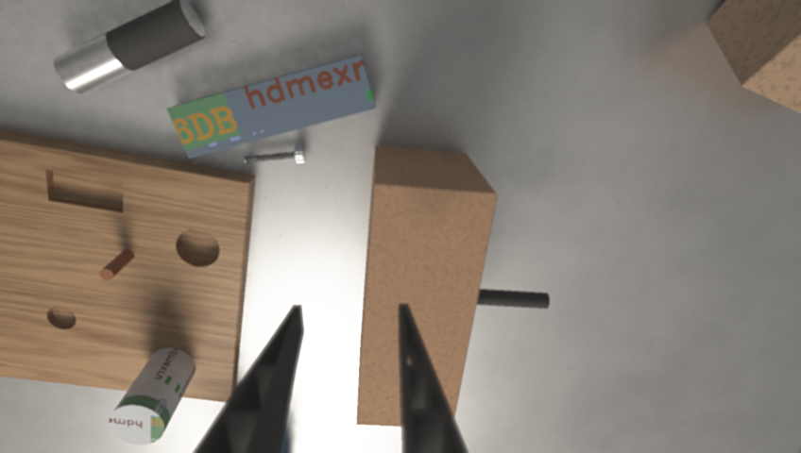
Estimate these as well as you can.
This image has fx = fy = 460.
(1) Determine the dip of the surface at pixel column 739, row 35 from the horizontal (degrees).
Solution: 90
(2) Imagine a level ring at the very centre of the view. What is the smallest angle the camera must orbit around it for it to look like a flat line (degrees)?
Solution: 67
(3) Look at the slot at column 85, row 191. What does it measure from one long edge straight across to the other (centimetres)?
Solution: 1.3
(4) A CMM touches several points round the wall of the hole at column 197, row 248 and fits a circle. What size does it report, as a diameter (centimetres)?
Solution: 1.8
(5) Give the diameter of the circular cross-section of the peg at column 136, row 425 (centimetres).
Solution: 2.1
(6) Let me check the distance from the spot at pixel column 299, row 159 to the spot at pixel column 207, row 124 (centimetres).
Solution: 3.6
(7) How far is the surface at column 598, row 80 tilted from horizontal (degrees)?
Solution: 0
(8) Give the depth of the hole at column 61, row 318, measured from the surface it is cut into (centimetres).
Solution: 0.4
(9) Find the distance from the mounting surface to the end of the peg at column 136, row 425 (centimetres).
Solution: 3.5
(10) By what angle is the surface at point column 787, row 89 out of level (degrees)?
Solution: 30
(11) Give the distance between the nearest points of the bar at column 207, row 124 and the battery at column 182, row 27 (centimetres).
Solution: 1.6
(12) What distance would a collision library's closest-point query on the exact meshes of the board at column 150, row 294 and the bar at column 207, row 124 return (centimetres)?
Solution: 0.5
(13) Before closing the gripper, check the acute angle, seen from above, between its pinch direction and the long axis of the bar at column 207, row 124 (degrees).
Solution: 15
